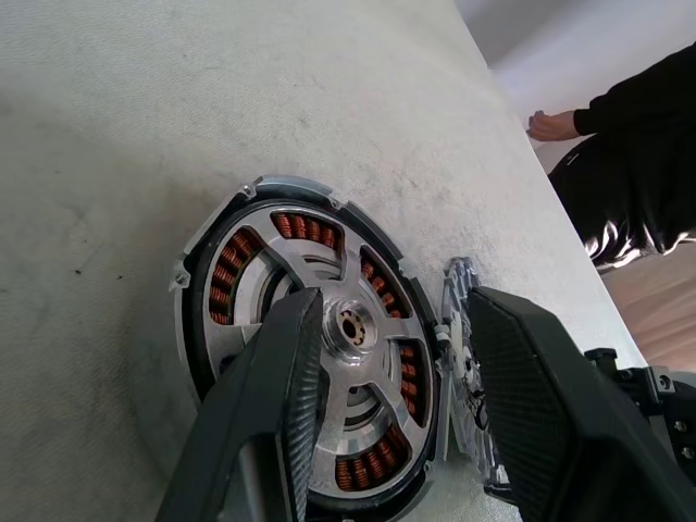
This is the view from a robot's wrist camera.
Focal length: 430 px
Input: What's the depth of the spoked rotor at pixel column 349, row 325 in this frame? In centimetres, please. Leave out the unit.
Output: 13.3
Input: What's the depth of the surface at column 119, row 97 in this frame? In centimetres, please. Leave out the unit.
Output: 12.5
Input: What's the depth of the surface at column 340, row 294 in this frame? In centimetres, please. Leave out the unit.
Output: 13.3
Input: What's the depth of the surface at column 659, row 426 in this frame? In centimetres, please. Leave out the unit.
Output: 19.2
